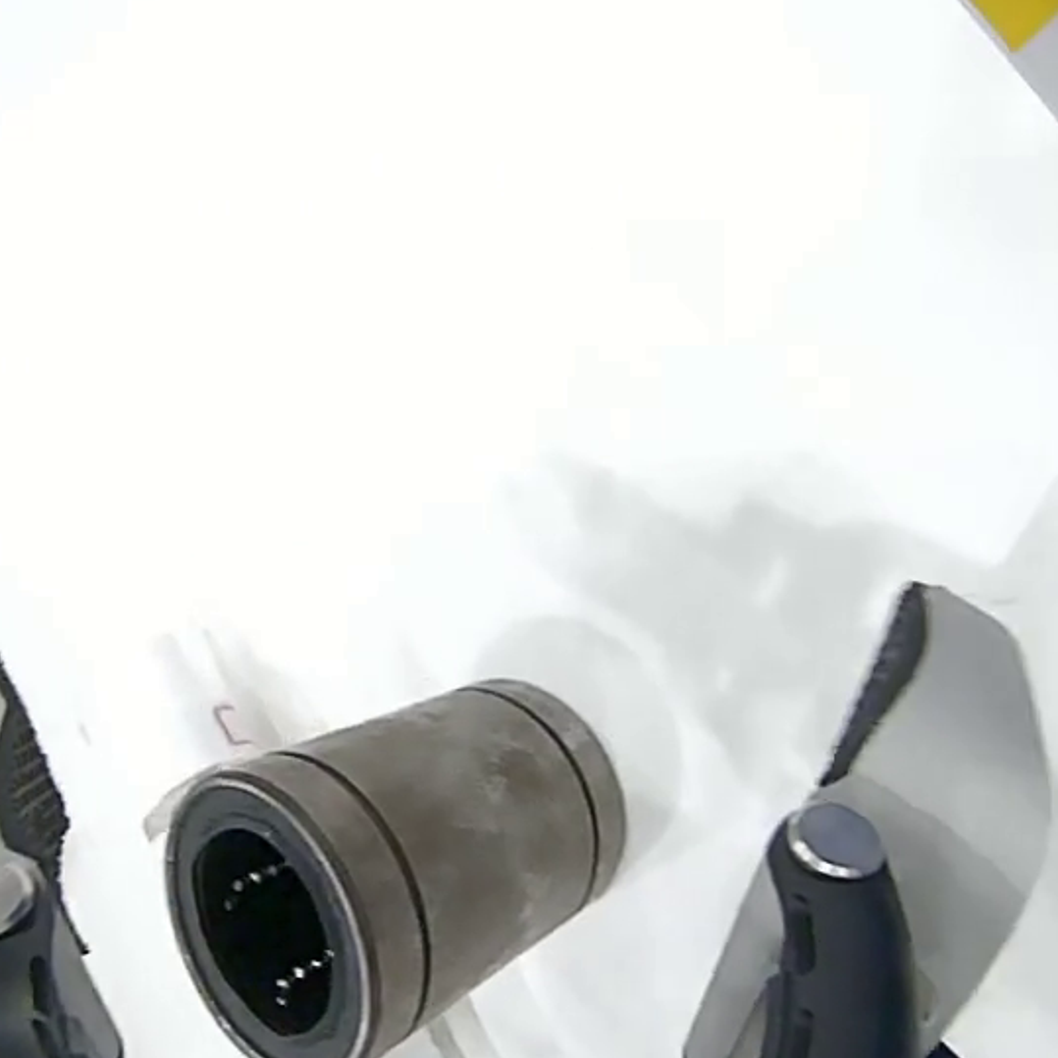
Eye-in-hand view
What's the metal cylinder's width? Reply in plain English.
I'd estimate 4.9 centimetres.
Along its longest axis, how long is the metal cylinder? Reply in plain English.
Approximately 8.1 centimetres.
Depth to the metal cylinder, please. Reply in plain English.
Maybe 13.8 centimetres.
